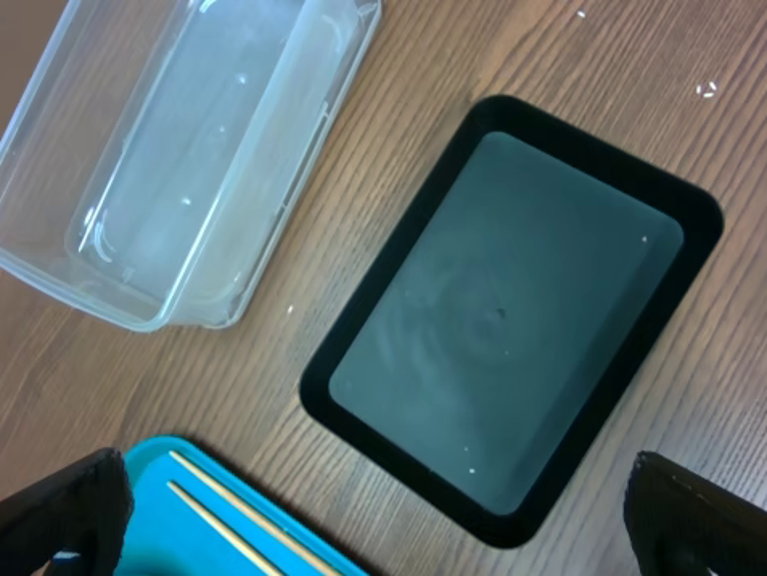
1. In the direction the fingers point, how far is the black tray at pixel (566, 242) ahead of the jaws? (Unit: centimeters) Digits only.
29.3
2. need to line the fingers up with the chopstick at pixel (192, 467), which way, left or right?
left
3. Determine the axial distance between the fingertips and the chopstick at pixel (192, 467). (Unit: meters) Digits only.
0.246
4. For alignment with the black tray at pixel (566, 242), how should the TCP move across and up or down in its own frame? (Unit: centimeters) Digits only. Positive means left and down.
-14.0, 5.8
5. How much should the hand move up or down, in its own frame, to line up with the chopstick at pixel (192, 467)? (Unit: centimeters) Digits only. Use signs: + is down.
23.2
